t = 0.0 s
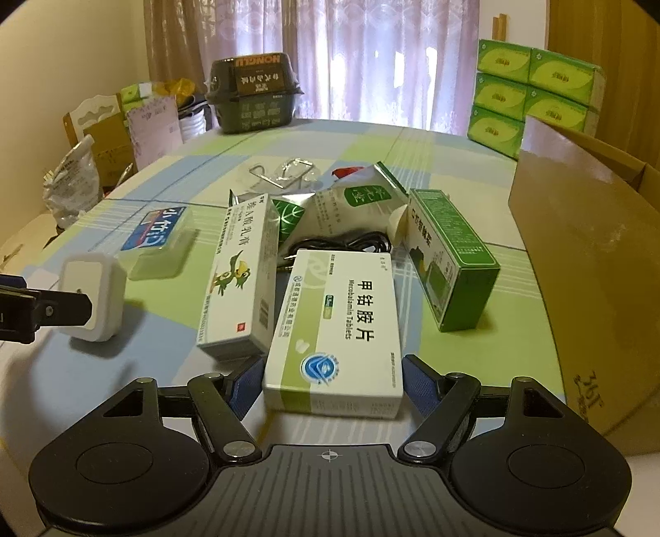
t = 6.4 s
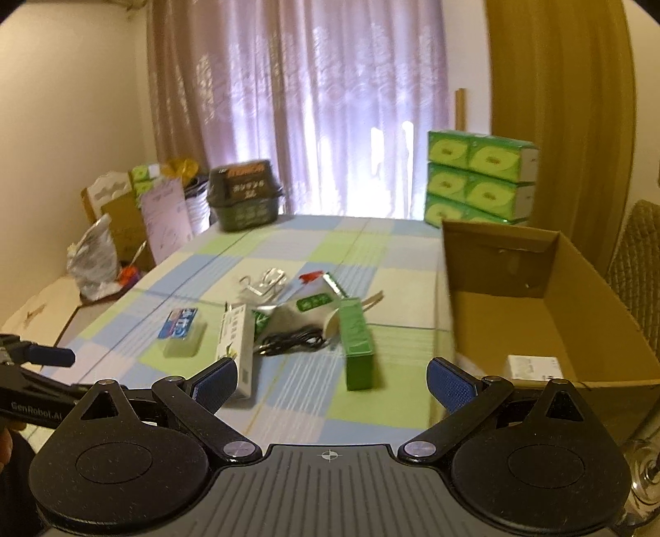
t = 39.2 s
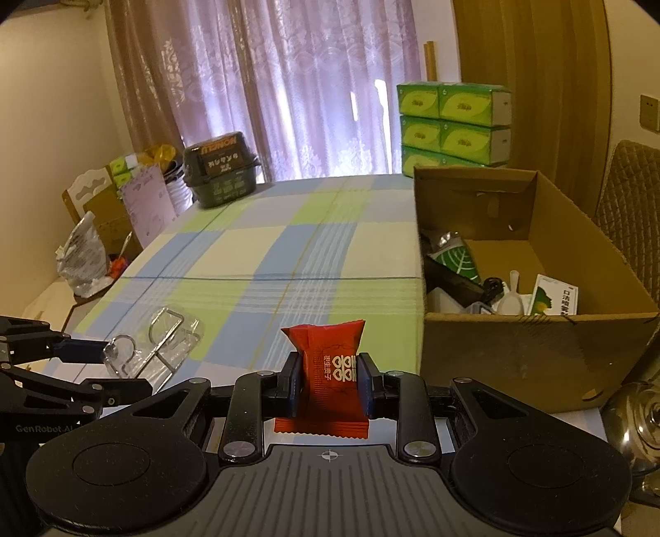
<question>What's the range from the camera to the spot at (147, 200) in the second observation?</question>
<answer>114 centimeters from the camera.</answer>
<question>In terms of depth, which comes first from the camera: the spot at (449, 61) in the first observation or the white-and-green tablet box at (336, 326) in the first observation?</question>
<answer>That would be the white-and-green tablet box at (336, 326) in the first observation.</answer>
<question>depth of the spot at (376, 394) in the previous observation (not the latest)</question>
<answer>About 33 centimeters from the camera.</answer>
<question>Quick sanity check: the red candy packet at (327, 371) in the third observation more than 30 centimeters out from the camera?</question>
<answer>Nope</answer>
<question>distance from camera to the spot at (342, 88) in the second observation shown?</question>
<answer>Looks like 136 centimeters.</answer>
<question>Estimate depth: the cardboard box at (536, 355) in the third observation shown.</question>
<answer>Depth: 18 centimeters.</answer>
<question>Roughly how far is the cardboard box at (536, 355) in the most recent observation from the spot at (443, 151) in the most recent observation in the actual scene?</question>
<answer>About 56 centimeters apart.</answer>
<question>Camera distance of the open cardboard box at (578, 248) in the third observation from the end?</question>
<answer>Its depth is about 16 centimeters.</answer>
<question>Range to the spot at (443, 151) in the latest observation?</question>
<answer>I'd estimate 61 centimeters.</answer>
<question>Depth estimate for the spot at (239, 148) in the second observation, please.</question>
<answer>About 159 centimeters.</answer>
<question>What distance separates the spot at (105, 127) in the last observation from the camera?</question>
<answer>Maybe 147 centimeters.</answer>
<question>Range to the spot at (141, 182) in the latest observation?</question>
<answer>119 centimeters, roughly.</answer>
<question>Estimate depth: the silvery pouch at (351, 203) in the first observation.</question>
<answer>Its depth is about 26 centimeters.</answer>
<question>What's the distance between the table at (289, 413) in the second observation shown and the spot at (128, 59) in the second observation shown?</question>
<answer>roughly 240 centimeters</answer>
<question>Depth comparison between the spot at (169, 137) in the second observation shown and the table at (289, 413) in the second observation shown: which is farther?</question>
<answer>The more distant is the spot at (169, 137) in the second observation shown.</answer>
